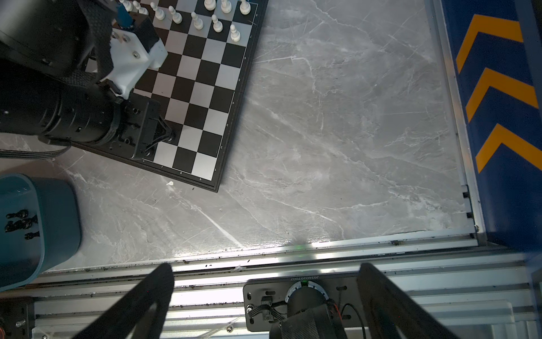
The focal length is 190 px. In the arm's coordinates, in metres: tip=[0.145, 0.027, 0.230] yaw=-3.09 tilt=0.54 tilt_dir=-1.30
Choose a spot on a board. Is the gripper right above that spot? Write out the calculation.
Board: at (198, 82)
Going straight down, the gripper lands at: (280, 204)
Error right in the picture ≈ -0.134 m
Error up in the picture ≈ 0.192 m
Picture right, in the arm's axes = (cos(yaw), sin(yaw)) = (cos(-3.09), sin(-3.09)) = (-0.999, -0.052)
Picture up, in the arm's axes = (-sin(yaw), cos(yaw)) = (0.052, -0.999)
Move = error right * picture right + error up * picture up = -0.134 * (-0.999, -0.052) + 0.192 * (0.052, -0.999) = (0.144, -0.185) m
Goal = tip + move = (0.145, 0.027) + (0.144, -0.185) = (0.289, -0.158) m
Length of the move = sqrt(0.144^2 + (-0.185)^2) = 0.234 m
Lined up (within 0.02 m)? 0.234 >= 0.02, so no
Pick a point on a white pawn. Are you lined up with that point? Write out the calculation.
White pawn: at (198, 23)
Going straight down, the gripper lands at: (280, 204)
Error right in the picture ≈ -0.132 m
Error up in the picture ≈ 0.287 m
Picture right, in the arm's axes = (cos(yaw), sin(yaw)) = (cos(-3.09), sin(-3.09)) = (-0.999, -0.052)
Picture up, in the arm's axes = (-sin(yaw), cos(yaw)) = (0.052, -0.999)
Move = error right * picture right + error up * picture up = -0.132 * (-0.999, -0.052) + 0.287 * (0.052, -0.999) = (0.147, -0.280) m
Goal = tip + move = (0.145, 0.027) + (0.147, -0.280) = (0.292, -0.253) m
Length of the move = sqrt(0.147^2 + (-0.280)^2) = 0.316 m
Lined up (within 0.02 m)? 0.316 >= 0.02, so no
